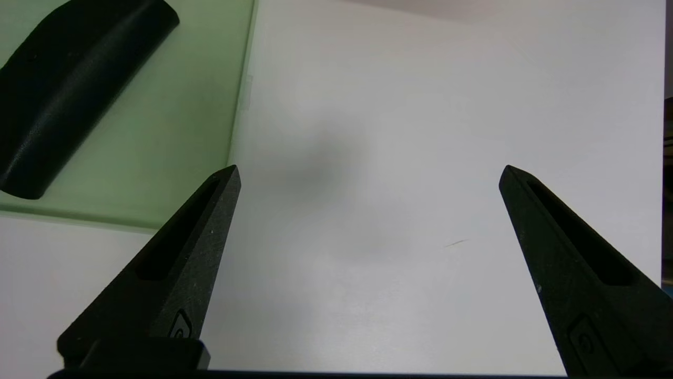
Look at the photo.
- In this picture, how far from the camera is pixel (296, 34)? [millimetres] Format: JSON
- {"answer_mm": 305}
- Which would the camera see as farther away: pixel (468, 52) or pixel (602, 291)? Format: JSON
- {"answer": "pixel (468, 52)"}
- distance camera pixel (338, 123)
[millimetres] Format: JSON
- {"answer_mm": 300}
